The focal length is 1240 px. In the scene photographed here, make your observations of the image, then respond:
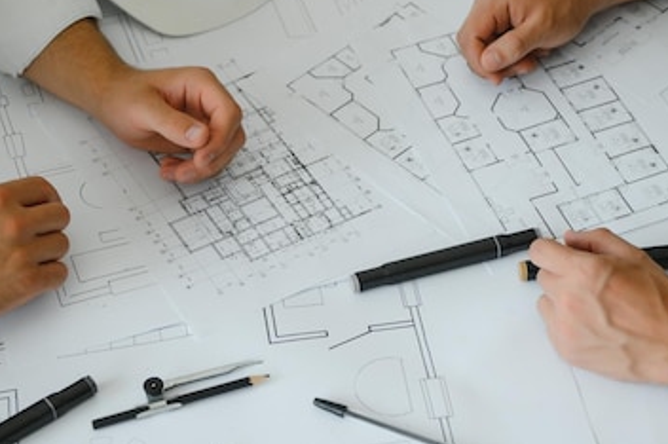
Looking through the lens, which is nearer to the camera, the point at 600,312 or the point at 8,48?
the point at 600,312

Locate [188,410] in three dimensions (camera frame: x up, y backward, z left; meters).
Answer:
(-0.17, -1.09, 0.13)

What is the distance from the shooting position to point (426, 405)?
110cm

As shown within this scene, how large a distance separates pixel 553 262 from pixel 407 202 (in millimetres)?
175

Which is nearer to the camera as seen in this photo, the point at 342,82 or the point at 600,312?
the point at 600,312

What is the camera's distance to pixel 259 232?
124cm

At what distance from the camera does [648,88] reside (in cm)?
137

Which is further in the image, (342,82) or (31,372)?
(342,82)

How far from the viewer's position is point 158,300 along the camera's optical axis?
1.18m

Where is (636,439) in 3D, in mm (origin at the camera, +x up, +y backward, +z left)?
(-187, -1075, -260)

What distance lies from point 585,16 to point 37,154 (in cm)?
63

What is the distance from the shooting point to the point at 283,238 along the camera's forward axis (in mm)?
1235

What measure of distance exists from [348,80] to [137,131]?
0.24m

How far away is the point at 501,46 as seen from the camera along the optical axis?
1.35 metres

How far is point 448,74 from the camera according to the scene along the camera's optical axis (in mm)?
1395

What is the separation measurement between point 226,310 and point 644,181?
449 millimetres

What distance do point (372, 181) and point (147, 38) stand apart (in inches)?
14.0

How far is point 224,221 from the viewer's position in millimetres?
1260

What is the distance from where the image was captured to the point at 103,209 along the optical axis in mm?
1269

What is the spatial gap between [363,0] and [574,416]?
1.97ft

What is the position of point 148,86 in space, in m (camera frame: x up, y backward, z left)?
(0.14, -1.32, 0.20)
